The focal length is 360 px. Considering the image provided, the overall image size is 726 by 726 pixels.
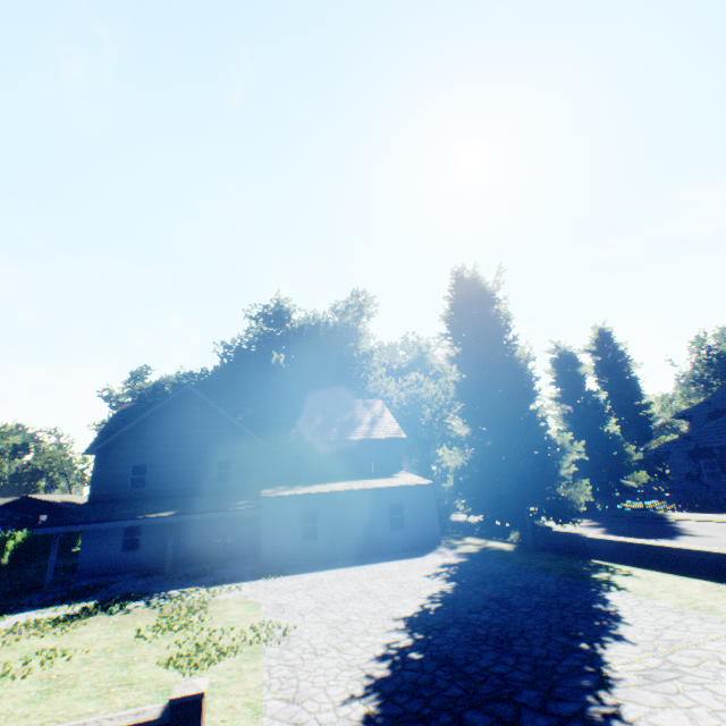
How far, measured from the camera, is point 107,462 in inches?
893

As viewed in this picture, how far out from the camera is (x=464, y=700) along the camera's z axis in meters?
5.96

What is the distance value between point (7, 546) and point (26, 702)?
2818 centimetres

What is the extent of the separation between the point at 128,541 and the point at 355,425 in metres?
16.2

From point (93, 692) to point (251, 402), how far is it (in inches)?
951

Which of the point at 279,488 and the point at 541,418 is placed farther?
the point at 279,488

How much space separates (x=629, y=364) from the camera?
5622 centimetres

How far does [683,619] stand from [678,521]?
1928cm

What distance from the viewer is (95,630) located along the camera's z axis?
11039 millimetres

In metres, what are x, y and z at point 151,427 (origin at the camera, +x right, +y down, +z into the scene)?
(-13.96, 4.23, 23.95)

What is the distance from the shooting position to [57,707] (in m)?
6.80

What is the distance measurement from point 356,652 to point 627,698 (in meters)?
5.03

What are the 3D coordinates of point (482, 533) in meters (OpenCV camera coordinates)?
(7.53, 10.74, 22.83)

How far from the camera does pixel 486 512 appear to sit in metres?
17.1

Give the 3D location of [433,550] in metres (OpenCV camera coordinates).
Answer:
(3.79, 10.04, 19.42)

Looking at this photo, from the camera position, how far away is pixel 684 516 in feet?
77.0

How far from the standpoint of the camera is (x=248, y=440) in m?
25.2

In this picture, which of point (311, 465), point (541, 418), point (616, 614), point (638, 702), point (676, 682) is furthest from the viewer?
point (311, 465)

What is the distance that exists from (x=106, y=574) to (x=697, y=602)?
26249 mm

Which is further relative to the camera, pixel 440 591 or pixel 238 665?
pixel 440 591

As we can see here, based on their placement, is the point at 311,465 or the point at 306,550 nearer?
the point at 306,550

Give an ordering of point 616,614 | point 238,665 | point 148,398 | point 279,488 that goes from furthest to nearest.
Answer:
point 148,398, point 279,488, point 616,614, point 238,665

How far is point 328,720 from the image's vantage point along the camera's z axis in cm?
573
